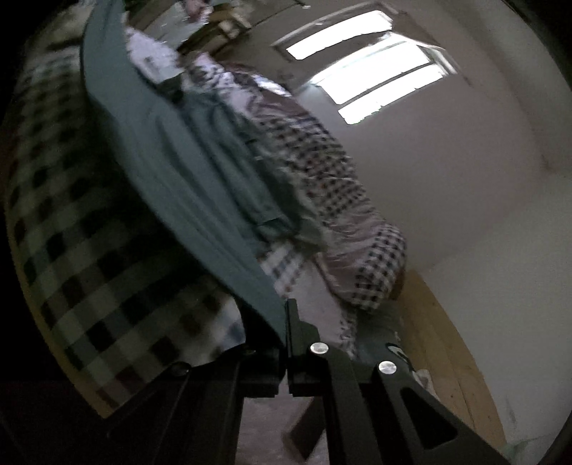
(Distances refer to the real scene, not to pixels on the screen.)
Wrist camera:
the spot at [239, 192] to the spot at [225, 399] straight line: 479 mm.
distance the spot at [451, 275] to the spot at [426, 145]: 911 mm.
depth to the spot at [213, 138]: 533 mm.
the spot at [383, 232] z-depth: 926 mm.
